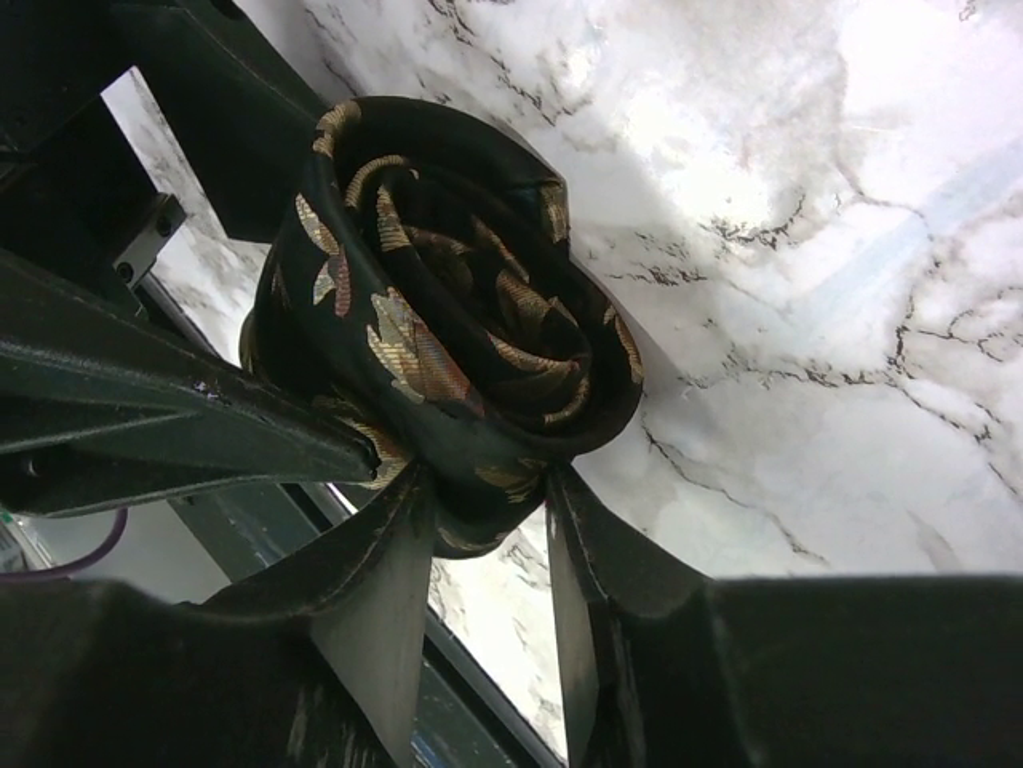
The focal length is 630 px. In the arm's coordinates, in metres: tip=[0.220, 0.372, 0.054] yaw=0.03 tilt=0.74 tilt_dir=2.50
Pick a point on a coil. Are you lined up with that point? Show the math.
Coil: pixel (464, 320)
Spot straight below the gripper: (490, 470)
Gap right in the picture ≈ 0.006 m (measured in the arm's xy plane; from this camera angle, the point appears left of the landing spot)
Gap up in the picture ≈ 0.042 m
Picture right, in the arm's axes = (cos(yaw), sin(yaw)) = (cos(0.03), sin(0.03)) = (1.000, 0.030)
Picture up, in the arm's axes = (-sin(yaw), cos(yaw)) = (-0.030, 1.000)
Move = gap right × picture right + gap up × picture up = 0.006 × (1.000, 0.030) + 0.042 × (-0.030, 1.000) = (0.005, 0.042) m
New position = tip + move = (0.220, 0.372) + (0.005, 0.042) = (0.225, 0.414) m
Distance to move = √(0.005² + 0.042²) = 0.042 m
Lined up (within 0.02 m)? 0.042 ≥ 0.02, so no
